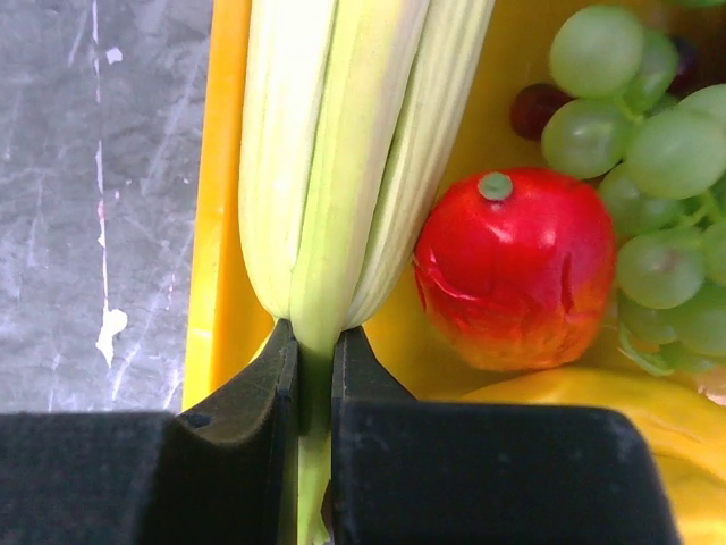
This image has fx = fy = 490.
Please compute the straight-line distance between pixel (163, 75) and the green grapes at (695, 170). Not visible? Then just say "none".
Around 7.7 inches.
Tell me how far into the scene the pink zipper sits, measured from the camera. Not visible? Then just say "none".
none
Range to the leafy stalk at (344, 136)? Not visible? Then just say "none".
Around 4.1 inches.
